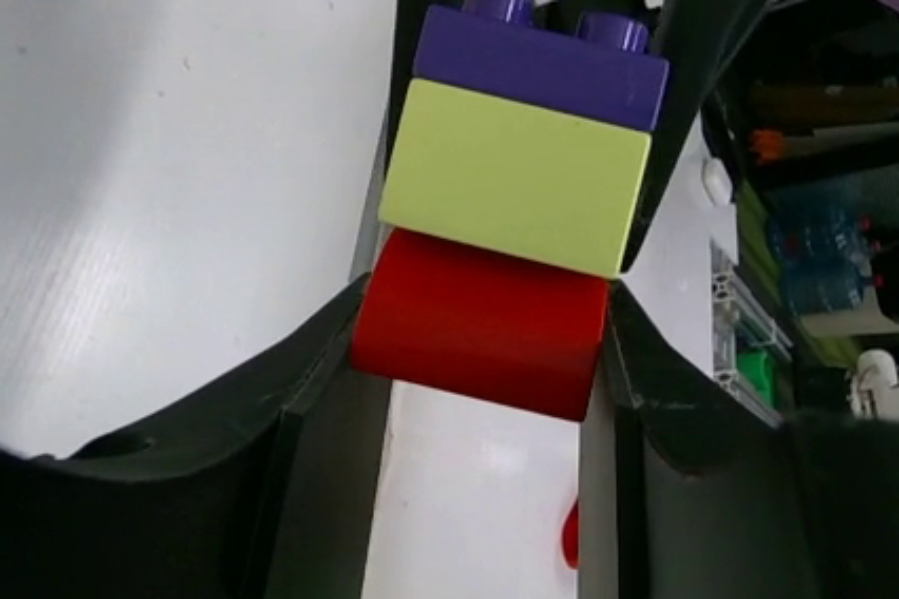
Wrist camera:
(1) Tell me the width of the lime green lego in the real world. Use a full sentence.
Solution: From the image, the width of the lime green lego is estimated at 0.7 inches.
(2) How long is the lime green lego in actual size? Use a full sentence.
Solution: The estimated length of the lime green lego is 1.2 inches.
